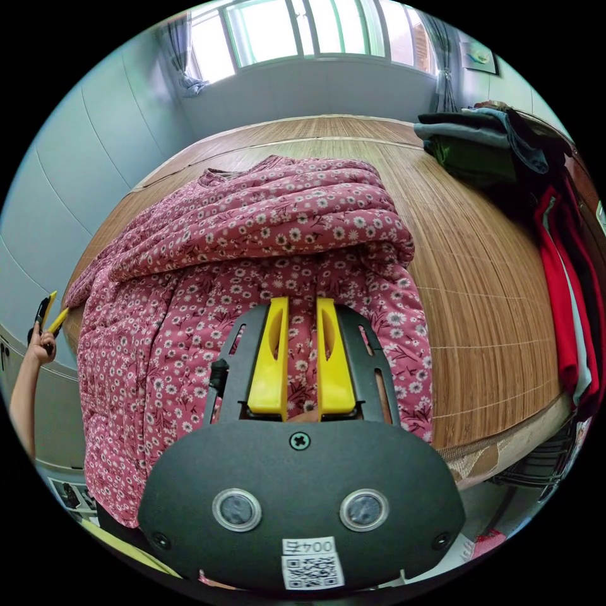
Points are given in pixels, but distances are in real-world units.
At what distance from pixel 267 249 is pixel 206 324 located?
0.314 feet

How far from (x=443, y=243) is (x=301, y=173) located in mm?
233

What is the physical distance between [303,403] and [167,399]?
0.14 m

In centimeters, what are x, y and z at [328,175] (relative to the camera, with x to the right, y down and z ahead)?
(2.8, -15.5, 17.0)

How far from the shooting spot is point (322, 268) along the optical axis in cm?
18.3

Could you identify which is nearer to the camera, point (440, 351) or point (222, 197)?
point (440, 351)

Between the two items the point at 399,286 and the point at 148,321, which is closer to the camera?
the point at 399,286

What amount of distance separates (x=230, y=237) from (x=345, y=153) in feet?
1.52

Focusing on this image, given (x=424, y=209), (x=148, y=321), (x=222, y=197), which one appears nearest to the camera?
(x=148, y=321)

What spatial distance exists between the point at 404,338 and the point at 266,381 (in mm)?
109

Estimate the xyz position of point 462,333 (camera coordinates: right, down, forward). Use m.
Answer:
(0.180, 0.029, 0.152)

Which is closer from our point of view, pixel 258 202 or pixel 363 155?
pixel 258 202

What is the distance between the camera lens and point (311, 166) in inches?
7.76

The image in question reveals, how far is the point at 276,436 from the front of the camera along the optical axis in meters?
0.04

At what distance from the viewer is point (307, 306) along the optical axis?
17.0 centimetres

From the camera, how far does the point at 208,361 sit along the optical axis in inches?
5.58

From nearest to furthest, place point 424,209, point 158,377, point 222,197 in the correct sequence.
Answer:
point 158,377
point 222,197
point 424,209

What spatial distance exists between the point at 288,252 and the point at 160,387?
191 mm

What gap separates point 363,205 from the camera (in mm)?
144

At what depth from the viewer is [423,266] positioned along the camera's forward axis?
0.20 m

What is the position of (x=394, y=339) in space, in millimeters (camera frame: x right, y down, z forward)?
(71, 24, 127)

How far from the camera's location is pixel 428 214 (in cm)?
24.2

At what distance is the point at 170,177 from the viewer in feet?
1.72
